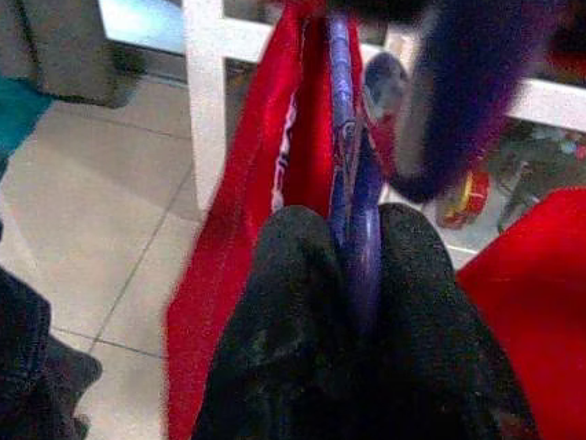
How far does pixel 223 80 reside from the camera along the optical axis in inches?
34.47

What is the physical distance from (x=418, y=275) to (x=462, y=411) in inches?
0.76

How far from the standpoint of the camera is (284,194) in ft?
0.557

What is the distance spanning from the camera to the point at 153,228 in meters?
1.164

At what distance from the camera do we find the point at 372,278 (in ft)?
0.239

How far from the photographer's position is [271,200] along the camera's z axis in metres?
0.169

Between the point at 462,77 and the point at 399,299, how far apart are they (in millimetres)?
28

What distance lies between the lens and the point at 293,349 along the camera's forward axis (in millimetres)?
62

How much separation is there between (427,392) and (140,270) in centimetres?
108.1

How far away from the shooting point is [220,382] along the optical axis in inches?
2.47

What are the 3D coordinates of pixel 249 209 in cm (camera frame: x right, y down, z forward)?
(-1.3, -0.4, 17.2)

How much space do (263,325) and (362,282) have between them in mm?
15

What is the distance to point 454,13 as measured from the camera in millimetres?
63

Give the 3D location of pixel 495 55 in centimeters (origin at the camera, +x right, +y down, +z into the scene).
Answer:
(2.4, -1.9, 6.4)

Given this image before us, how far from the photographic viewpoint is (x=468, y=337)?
2.54 inches

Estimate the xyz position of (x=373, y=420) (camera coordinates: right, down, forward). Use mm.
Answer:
(9, 23, 66)
